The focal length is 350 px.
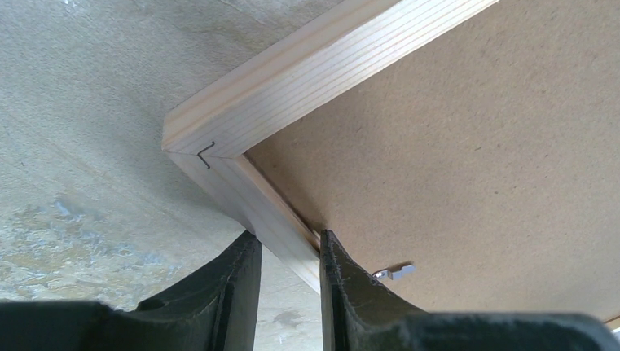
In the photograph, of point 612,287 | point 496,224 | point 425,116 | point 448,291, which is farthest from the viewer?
point 612,287

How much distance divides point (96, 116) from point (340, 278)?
0.088m

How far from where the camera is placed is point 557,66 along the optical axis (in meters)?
0.130

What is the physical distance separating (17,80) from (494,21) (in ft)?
0.469

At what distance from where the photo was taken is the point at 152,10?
0.305ft

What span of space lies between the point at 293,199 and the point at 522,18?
10.3 cm

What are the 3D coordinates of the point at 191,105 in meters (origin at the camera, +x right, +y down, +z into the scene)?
(-0.037, -0.022, 0.109)

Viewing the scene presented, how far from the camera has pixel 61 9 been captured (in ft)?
0.288

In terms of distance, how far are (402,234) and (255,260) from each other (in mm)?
82

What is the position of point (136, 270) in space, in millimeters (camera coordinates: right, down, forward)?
(-77, 42, 155)

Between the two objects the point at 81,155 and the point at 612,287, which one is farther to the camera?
the point at 612,287

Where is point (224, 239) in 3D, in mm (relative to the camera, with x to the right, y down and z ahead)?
(-38, 28, 156)

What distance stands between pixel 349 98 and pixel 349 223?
0.064 metres

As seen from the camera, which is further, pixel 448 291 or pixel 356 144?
pixel 448 291

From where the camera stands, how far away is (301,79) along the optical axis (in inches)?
3.99

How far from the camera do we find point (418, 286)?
0.690ft

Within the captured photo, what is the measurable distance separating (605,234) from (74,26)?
301 millimetres

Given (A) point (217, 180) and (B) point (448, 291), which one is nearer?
(A) point (217, 180)

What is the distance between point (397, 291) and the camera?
0.684 feet

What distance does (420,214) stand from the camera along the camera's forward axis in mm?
167

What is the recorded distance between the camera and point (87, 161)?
11.6cm

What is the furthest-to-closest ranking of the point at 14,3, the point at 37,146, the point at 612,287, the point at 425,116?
the point at 612,287 → the point at 425,116 → the point at 37,146 → the point at 14,3

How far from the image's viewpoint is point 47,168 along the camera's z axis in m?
0.114
